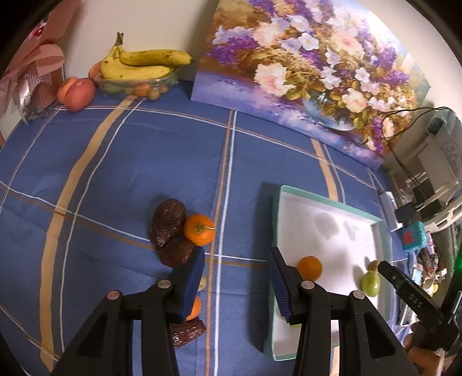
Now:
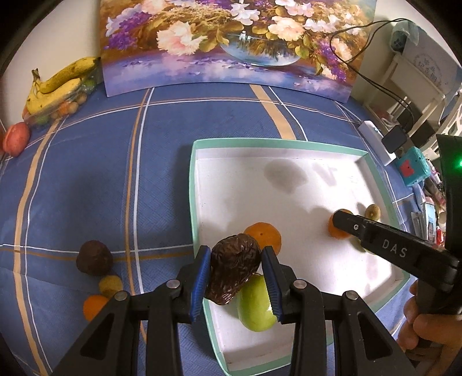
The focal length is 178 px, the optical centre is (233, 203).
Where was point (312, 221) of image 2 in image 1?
[337, 263]
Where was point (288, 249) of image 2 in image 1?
[319, 277]
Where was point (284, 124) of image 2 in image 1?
[332, 185]
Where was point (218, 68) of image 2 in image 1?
[293, 116]
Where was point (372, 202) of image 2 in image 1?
[375, 258]
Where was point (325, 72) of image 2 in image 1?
[369, 143]
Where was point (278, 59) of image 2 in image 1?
[339, 124]
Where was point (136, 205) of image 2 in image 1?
[224, 219]
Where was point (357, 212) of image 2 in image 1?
[363, 263]
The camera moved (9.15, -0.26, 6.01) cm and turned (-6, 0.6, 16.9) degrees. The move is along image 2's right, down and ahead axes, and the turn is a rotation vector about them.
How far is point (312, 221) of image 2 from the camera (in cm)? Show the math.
Same point in image 1: (337, 263)
Lens distortion: too large to triangulate
Estimated depth ≈ 19.3 cm
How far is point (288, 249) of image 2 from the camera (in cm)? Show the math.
Same point in image 1: (319, 277)
Lens distortion: too large to triangulate
Estimated depth ≈ 17.4 cm
